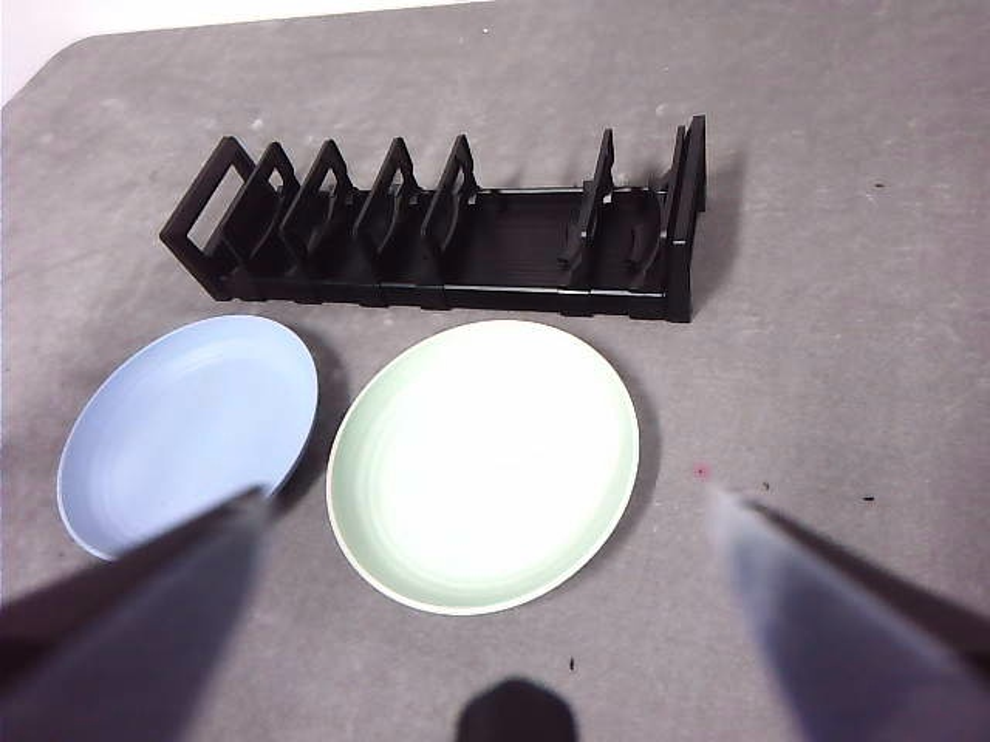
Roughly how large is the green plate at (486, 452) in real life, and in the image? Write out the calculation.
Physical span ~ 20.1 cm
Opposite edges: (368, 582), (598, 352)
Span in pixels = sqrt((598 - 368)**2 + (582 - 352)**2) = 325 px
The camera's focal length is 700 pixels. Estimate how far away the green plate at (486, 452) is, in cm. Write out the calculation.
Depth = focal length * physical span / span in pixels = 700 * 20.1 / 325 = 43.3 cm
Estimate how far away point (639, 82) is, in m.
0.64
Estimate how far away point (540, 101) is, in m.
0.66
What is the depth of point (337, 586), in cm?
43.2
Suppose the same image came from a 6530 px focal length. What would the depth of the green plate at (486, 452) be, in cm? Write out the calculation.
Depth = focal length * physical span / span in pixels = 6530 * 20.1 / 325 = 403.9 cm
